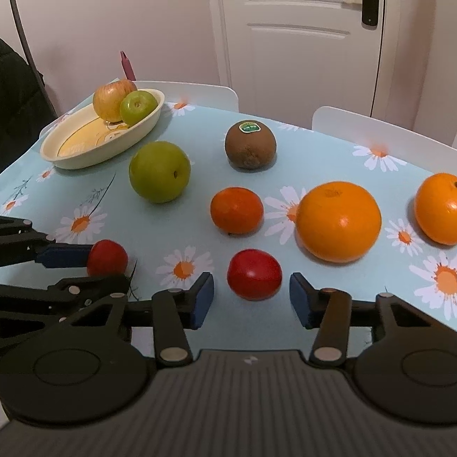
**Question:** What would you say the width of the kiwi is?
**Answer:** 2.0 in

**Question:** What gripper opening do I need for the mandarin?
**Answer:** 1.5 in

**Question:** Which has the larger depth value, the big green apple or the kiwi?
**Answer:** the kiwi

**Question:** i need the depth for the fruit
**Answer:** 6.3 in

